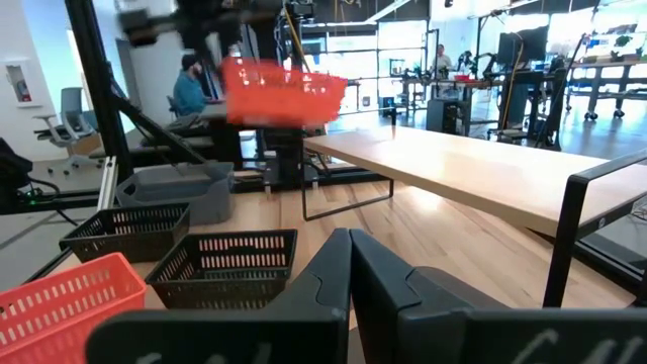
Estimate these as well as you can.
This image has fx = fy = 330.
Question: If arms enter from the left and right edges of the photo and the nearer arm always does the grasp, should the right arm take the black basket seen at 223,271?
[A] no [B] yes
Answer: [A]

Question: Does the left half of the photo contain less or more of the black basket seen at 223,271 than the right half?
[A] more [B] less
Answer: [A]

